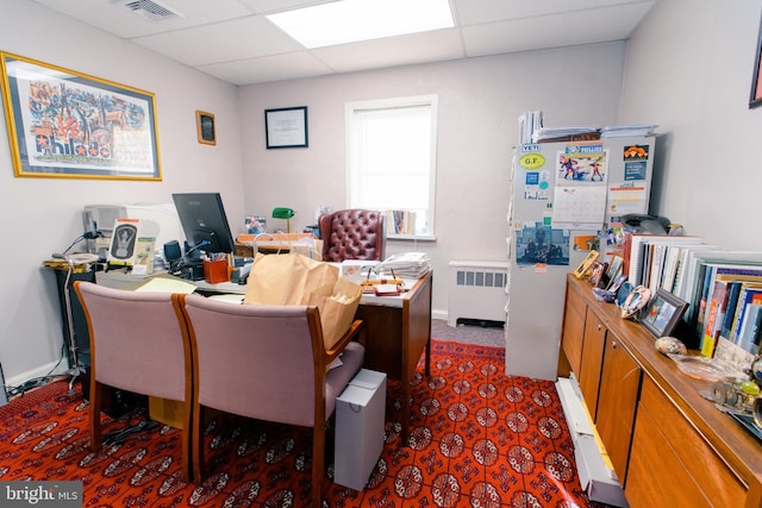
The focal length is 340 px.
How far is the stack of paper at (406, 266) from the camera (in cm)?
210.7
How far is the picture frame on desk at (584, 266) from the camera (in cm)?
207.4
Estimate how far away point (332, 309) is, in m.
1.384
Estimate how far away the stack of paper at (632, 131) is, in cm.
204.3
